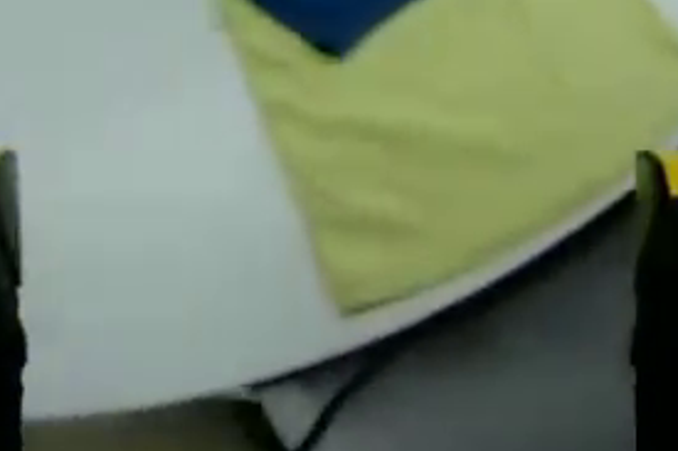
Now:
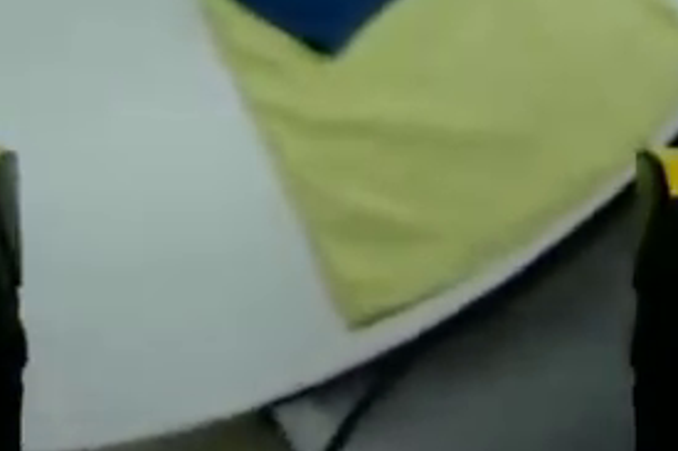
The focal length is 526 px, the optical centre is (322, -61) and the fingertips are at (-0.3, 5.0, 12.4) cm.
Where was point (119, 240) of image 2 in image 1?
[123, 221]
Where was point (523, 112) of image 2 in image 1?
[522, 123]
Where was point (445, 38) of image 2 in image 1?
[449, 49]
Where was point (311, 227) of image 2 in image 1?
[311, 221]
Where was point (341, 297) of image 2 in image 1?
[334, 287]
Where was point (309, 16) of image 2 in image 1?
[320, 20]
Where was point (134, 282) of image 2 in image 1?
[134, 261]
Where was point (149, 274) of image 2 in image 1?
[149, 255]
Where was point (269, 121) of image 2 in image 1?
[277, 118]
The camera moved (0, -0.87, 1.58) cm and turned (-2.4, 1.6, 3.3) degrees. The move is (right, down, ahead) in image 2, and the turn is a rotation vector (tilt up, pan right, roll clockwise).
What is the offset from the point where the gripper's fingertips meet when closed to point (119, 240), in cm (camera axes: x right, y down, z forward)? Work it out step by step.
Match in image 1: (123, 221)
Lens distortion: too large to triangulate
Depth ≈ 20.3 cm
Right of the camera ≈ -9.5 cm
Down from the camera ≈ 14.1 cm
Offset = (right, down, depth) − fingertips = (-9.5, 14.1, 20.3) − (-0.3, 5.0, 12.4) = (-9.2, 9.1, 7.9) cm
Between the fingers? no
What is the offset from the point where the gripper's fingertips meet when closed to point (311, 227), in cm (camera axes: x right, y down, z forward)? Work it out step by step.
Match in image 1: (311, 221)
Lens distortion: too large to triangulate
Depth ≈ 22.5 cm
Right of the camera ≈ -0.5 cm
Down from the camera ≈ 13.9 cm
Offset = (right, down, depth) − fingertips = (-0.5, 13.9, 22.5) − (-0.3, 5.0, 12.4) = (-0.2, 8.9, 10.1) cm
Between the fingers? no
